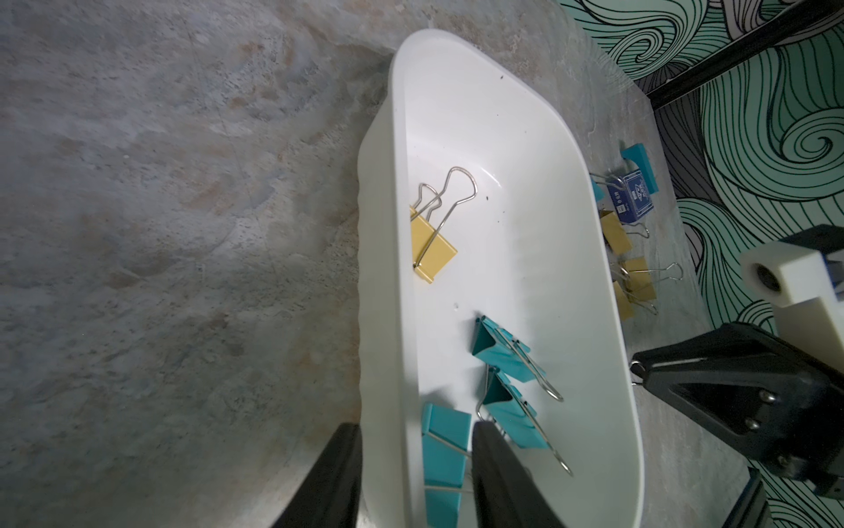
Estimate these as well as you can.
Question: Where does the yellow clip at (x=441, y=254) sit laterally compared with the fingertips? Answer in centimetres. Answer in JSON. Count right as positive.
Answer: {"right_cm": 1.5}

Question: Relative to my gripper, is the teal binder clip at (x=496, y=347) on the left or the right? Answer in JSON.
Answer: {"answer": "right"}

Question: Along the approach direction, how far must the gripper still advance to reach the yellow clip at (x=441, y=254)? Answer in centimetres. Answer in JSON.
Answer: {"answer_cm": 10.7}

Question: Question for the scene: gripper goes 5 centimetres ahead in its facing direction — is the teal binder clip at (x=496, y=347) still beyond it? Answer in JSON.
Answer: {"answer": true}

